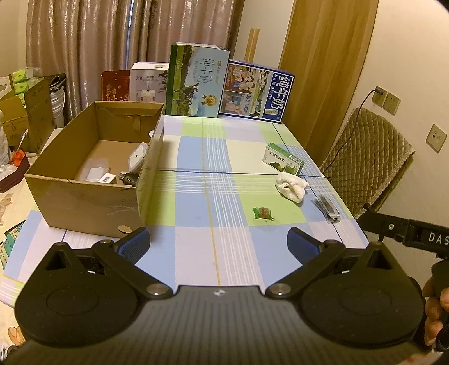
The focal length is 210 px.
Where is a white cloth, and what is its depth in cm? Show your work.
Position in the image: (292, 186)
Edges: (285, 196), (296, 175)
Apparent size = sqrt((296 - 285)**2 + (196 - 175)**2) = 24 px
Physical size ~ 5.9 cm
Depth = focal length * physical size / apparent size = 210 * 5.9 / 24 = 51.6 cm
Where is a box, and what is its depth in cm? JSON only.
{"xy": [108, 129], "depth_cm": 54.7}
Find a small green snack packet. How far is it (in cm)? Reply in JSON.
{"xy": [264, 213], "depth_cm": 44.8}
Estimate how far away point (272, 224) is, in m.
0.435
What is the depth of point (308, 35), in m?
0.715
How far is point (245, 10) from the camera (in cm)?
116.1
